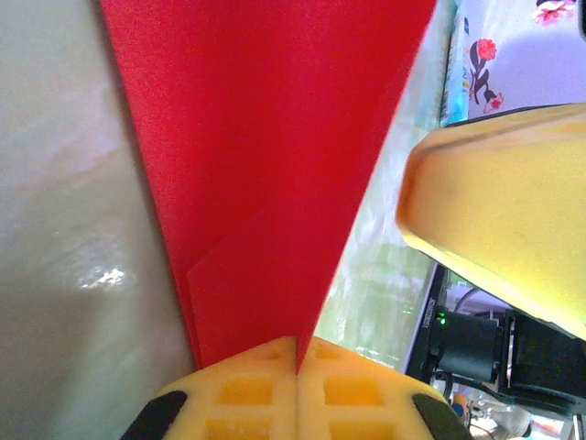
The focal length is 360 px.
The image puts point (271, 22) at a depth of seven centimetres.
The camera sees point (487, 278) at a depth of six centimetres.
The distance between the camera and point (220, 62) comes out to seven centimetres.
